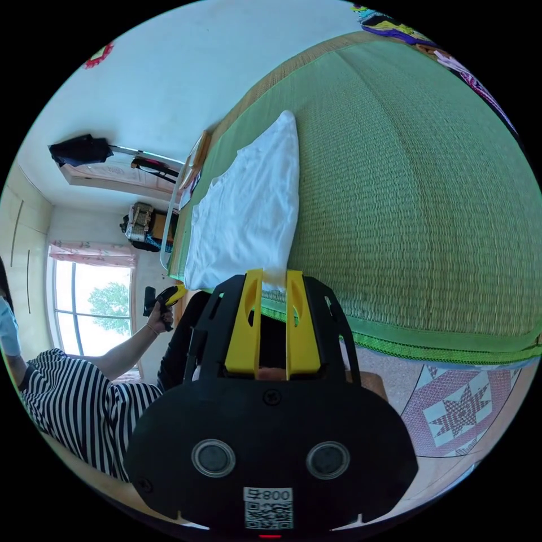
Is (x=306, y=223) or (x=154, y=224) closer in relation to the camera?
(x=306, y=223)

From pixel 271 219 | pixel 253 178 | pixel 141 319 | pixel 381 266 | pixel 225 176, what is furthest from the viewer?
pixel 141 319

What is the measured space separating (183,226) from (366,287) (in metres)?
1.30

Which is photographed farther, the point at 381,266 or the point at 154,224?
the point at 154,224

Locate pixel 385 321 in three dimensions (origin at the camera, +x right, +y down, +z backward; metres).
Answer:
(0.130, 0.054, -0.153)

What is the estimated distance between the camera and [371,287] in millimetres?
175

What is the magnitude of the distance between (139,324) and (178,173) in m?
3.41

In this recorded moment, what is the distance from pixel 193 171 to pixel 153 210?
2.20 m

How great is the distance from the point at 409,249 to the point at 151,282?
13.555 feet

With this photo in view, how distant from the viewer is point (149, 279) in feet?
9.72

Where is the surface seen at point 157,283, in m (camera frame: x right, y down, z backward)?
(-2.703, 0.194, -3.106)

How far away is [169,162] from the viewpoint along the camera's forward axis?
1.27m

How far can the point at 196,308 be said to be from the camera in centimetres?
66.6

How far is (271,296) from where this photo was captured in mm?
301

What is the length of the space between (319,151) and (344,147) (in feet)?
0.18

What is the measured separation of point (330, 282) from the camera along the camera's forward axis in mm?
219

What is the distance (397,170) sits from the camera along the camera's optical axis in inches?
5.99

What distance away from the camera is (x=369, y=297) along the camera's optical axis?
175mm

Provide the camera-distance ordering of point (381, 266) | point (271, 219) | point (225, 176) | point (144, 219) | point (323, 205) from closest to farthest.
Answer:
point (381, 266) < point (323, 205) < point (271, 219) < point (225, 176) < point (144, 219)

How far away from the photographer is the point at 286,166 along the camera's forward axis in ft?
0.99

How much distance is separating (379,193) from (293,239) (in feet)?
0.53

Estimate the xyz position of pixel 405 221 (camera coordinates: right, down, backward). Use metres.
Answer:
(0.161, -0.067, -0.149)

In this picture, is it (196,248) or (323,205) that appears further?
(196,248)
